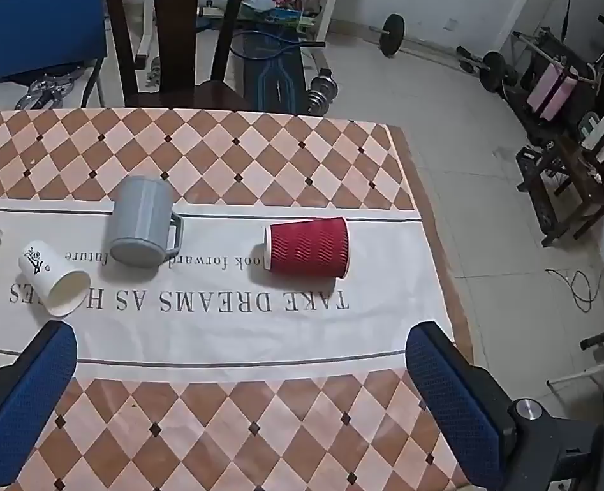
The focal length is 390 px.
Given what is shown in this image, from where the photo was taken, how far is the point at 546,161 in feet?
6.13

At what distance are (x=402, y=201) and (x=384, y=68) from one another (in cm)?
192.0

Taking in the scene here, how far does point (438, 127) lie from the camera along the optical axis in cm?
208.9

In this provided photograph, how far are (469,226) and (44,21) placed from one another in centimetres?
191.7

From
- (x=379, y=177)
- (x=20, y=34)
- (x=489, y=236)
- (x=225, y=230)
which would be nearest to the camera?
(x=225, y=230)

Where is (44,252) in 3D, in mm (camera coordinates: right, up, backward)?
(-322, -14, -420)

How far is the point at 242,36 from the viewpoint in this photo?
69.96 inches

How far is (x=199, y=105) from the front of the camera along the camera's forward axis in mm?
1158

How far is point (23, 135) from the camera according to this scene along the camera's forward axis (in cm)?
55.6

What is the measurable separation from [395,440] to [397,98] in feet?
6.64

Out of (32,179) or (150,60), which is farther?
(150,60)

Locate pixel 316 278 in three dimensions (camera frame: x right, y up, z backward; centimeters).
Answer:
(2.1, -4.8, -57.4)

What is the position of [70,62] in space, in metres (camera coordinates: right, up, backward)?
(-0.765, 0.612, -1.049)

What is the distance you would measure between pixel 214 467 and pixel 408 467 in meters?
0.26

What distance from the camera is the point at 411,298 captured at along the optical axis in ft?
1.97

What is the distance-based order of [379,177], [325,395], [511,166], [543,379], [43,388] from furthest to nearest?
[511,166], [543,379], [379,177], [325,395], [43,388]

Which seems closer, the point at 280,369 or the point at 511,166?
the point at 280,369

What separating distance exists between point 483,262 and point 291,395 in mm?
1443

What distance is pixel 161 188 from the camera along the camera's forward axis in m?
0.49

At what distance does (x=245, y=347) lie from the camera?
49.7 centimetres

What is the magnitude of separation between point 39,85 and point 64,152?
712 millimetres

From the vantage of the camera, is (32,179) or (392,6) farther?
(392,6)

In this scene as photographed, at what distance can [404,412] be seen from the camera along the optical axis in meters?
0.50
